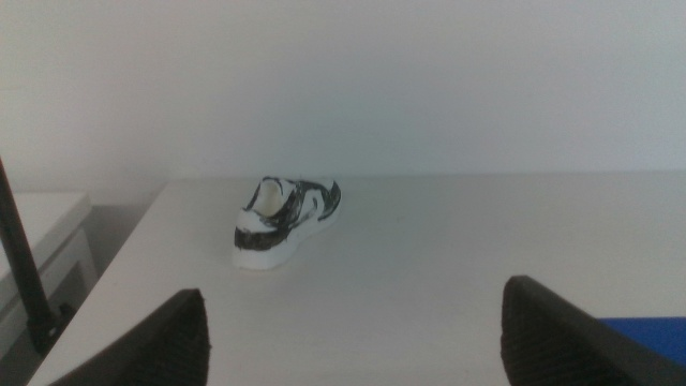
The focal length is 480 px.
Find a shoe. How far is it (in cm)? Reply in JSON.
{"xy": [292, 209], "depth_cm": 48.4}
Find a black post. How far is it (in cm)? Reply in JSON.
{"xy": [44, 325], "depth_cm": 47.2}
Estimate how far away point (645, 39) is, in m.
0.608
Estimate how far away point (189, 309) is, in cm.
10.5
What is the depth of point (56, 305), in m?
0.560
